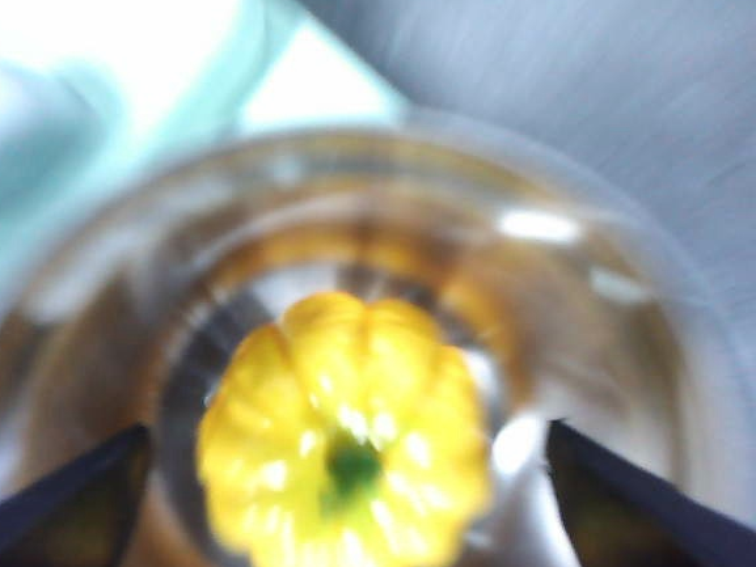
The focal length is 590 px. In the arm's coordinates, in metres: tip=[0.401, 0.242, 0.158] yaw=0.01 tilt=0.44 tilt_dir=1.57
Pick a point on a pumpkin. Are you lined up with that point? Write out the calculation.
Pumpkin: pixel (347, 493)
Spot straight below the gripper: (350, 432)
Gap right in the image ≈ 0.000 m
Gap up in the image ≈ -0.015 m
Image right, in the arm's axes = (cos(yaw), sin(yaw)) = (cos(0.01), sin(0.01)) = (1.000, 0.010)
Image up, in the arm's axes = (-sin(yaw), cos(yaw)) = (-0.010, 1.000)
Move = gap right × image right + gap up × image up = 0.000 × (1.000, 0.010) + (-0.015) × (-0.010, 1.000) = (0.000, -0.015) m
New position = tip + move = (0.401, 0.242) + (0.000, -0.015) = (0.401, 0.227) m
Distance to move = √(0.000² + (-0.015)²) = 0.015 m
Lined up (within 0.02 m)? 0.015 < 0.02, so yes
